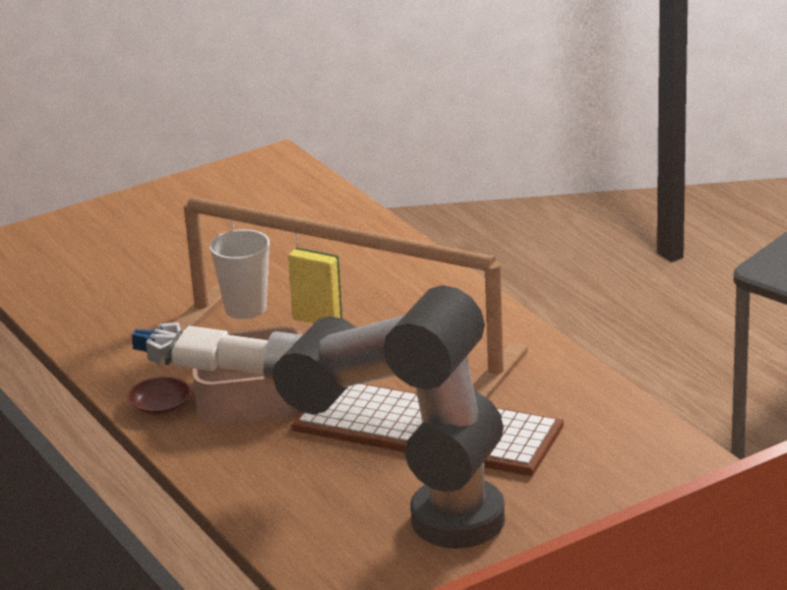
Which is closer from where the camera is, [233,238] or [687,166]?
[233,238]

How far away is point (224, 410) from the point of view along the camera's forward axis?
125.09 inches

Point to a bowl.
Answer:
(159, 394)

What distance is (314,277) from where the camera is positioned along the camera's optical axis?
3298 millimetres

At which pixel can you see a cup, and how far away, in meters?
[242, 271], 3.302 meters

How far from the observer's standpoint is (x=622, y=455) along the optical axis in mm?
3071

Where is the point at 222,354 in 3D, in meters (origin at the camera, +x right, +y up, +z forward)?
(-0.228, -0.079, 3.008)

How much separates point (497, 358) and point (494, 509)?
1.213 ft

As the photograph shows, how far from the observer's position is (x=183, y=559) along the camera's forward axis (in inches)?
175.59

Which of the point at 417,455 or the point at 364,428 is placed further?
the point at 364,428

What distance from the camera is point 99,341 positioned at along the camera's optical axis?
3.406m

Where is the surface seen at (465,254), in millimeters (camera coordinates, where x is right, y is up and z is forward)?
(102, 58, 3178)

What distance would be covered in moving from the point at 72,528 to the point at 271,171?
1.358 metres

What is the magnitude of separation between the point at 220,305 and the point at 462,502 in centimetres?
73.1

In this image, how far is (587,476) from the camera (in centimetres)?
303.2

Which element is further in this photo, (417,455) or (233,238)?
(233,238)

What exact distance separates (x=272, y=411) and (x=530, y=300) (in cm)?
215.3

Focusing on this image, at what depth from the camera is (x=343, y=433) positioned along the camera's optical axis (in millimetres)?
3130

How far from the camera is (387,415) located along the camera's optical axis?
3.162m
